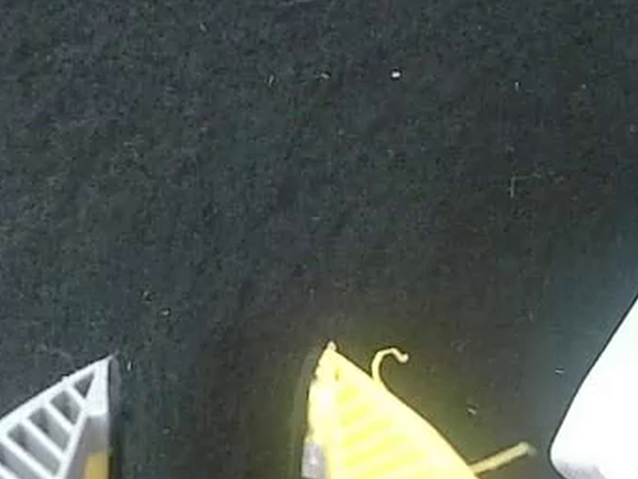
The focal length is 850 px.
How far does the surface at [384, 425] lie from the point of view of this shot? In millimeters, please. I'd estimate 115mm.
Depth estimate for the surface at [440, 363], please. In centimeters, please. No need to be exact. Roughly 17cm.
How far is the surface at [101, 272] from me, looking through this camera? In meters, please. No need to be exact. Looks like 0.16m.
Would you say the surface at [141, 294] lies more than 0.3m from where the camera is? No
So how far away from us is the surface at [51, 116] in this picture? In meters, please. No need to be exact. It's about 0.17m away.
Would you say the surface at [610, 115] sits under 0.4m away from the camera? Yes
